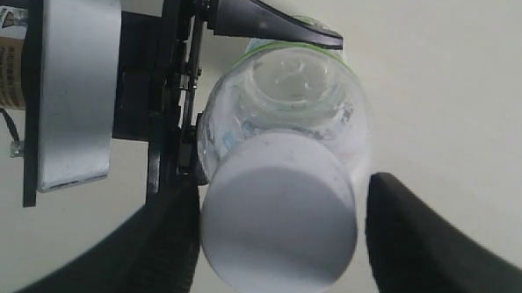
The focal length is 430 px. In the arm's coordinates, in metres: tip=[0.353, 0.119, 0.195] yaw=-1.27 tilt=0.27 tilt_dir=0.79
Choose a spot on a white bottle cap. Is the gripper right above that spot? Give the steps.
White bottle cap: pixel (279, 221)
Going straight down, the gripper lands at: (285, 206)
Gap right in the picture: about 0.000 m
Gap up in the picture: about 0.003 m
Picture right, in the arm's axes = (cos(yaw), sin(yaw)) = (cos(-1.27), sin(-1.27)) = (0.296, -0.955)
Picture up, in the arm's axes = (-sin(yaw), cos(yaw)) = (0.955, 0.296)
Move = gap right * picture right + gap up * picture up = 0.000 * (0.296, -0.955) + 0.003 * (0.955, 0.296) = (0.003, 0.001) m
Goal = tip + move = (0.353, 0.119) + (0.003, 0.001) = (0.356, 0.120) m
Length of the move = sqrt(0.003^2 + 0.001^2) = 0.003 m
Lined up (within 0.02 m)? 0.003 < 0.02, so yes
